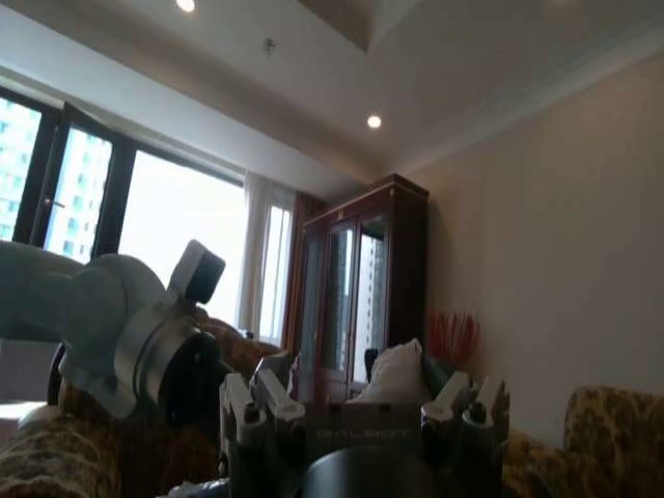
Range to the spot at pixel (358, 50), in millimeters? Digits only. 2416
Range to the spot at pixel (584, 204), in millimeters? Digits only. 2035
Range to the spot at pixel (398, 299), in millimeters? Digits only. 2753
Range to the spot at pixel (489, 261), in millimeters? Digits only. 2498
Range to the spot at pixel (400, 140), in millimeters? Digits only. 3329
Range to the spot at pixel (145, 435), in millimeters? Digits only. 1385
